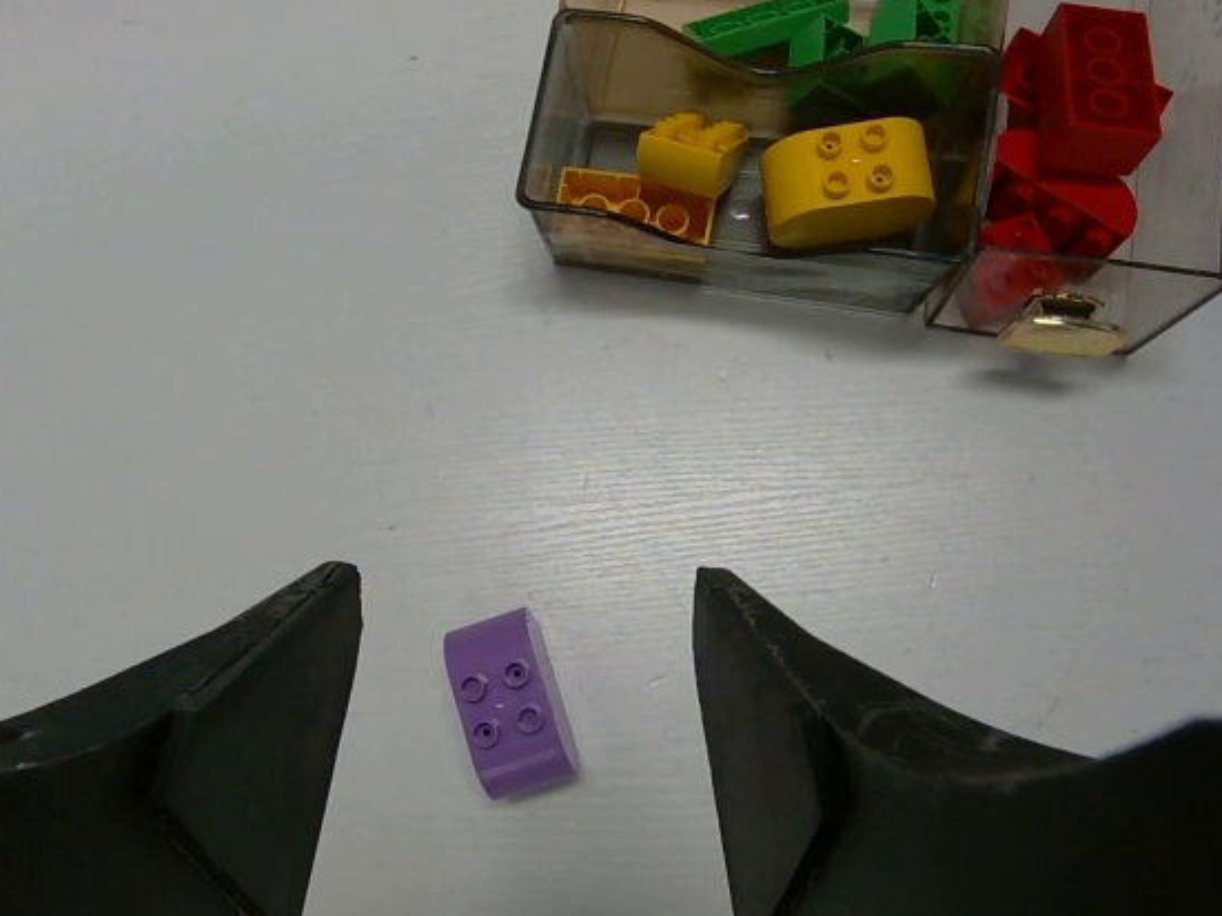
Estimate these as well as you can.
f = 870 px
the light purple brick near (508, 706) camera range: 0.30m.
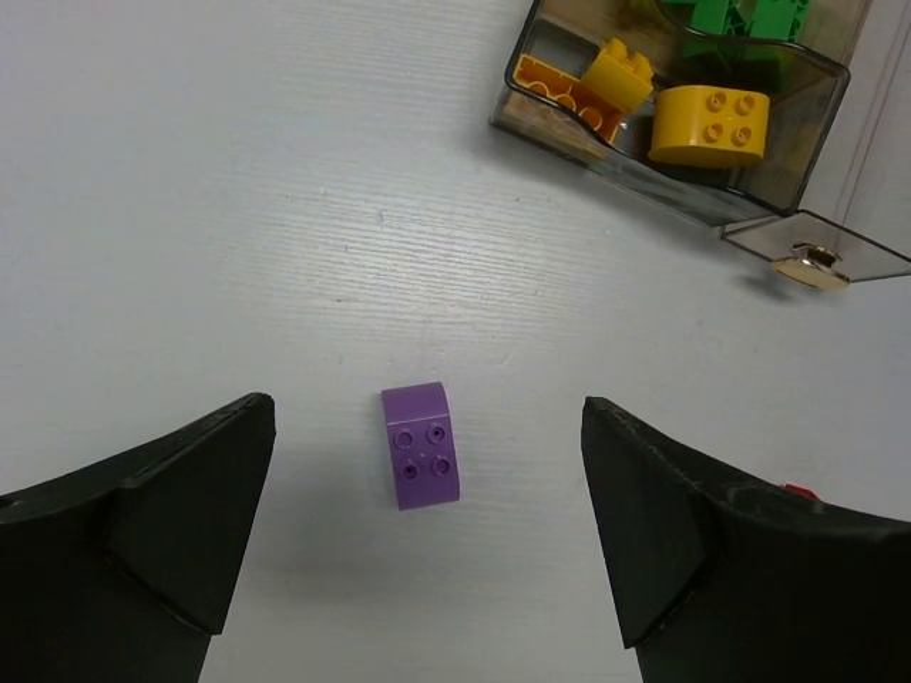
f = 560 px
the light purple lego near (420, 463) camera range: 0.27m.
